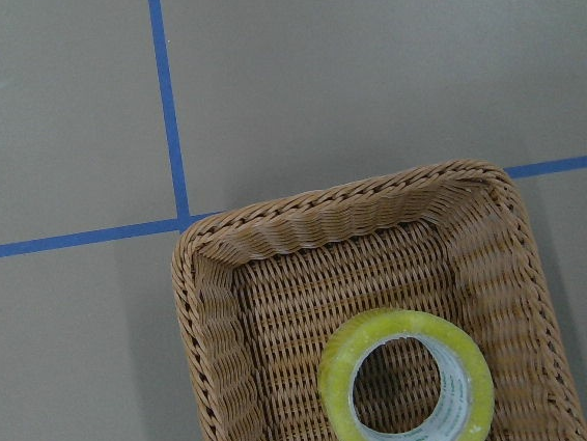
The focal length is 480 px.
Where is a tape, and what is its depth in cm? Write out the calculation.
Position in the image: (452, 435)
Edge pixels: (319, 390), (493, 390)
Size in pixels = 493 - 319 = 174 px
Actual size: about 11.5 cm
Depth = focal length * actual size / size in pixels = 480 * 11.5 / 174 = 31.7 cm
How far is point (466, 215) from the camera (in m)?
0.364
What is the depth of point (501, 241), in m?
0.342
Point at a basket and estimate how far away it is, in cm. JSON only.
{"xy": [434, 239], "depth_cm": 38.8}
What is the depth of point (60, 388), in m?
0.386
